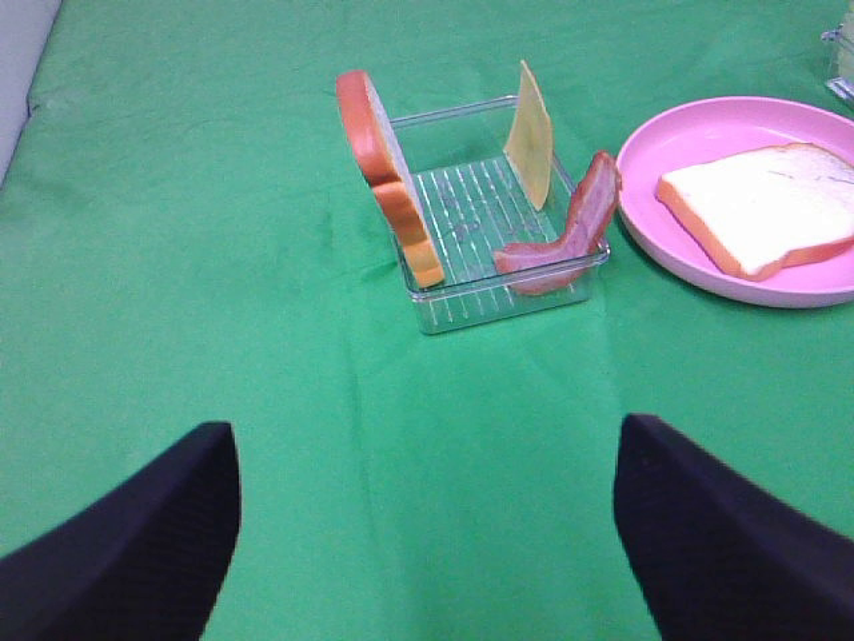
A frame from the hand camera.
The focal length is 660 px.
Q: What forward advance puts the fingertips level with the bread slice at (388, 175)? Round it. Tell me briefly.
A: 0.29 m in the pointing direction.
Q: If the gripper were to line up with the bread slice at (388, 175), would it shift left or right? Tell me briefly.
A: Should be left.
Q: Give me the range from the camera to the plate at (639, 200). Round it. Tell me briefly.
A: Around 0.51 m.
